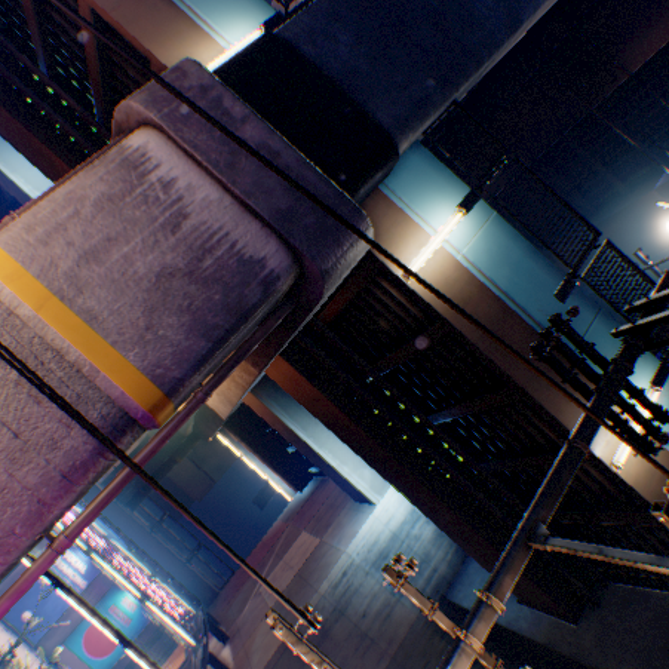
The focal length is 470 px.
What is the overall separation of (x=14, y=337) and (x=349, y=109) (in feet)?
20.6

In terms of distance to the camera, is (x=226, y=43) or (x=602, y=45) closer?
(x=226, y=43)

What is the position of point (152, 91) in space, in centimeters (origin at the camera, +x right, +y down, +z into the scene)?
(-280, -371, 720)

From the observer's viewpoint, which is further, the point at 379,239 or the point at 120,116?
the point at 379,239

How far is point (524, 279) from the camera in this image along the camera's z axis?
365 inches

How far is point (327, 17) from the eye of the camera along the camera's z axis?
28.7ft

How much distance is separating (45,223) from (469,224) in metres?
7.15

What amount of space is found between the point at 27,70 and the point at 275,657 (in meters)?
17.3

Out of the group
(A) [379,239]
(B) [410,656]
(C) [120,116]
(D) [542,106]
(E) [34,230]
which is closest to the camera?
(E) [34,230]

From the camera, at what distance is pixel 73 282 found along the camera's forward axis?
20.1 feet

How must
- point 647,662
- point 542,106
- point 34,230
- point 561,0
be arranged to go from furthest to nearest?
point 542,106, point 561,0, point 647,662, point 34,230

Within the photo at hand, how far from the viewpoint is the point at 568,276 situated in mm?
9589

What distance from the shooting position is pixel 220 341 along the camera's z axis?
21.7ft

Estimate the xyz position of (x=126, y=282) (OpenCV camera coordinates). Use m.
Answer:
(-2.84, -0.71, 6.33)

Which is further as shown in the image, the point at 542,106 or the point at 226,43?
the point at 542,106

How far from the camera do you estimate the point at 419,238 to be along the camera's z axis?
888cm

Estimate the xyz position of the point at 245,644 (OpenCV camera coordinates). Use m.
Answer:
(-3.17, 10.97, 16.27)

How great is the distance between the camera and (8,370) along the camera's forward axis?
18.6 ft

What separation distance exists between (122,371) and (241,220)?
2.80 m

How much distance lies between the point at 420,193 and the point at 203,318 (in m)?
4.92

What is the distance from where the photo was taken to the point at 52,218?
628 centimetres

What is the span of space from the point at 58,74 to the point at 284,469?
827 inches

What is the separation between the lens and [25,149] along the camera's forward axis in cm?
1194
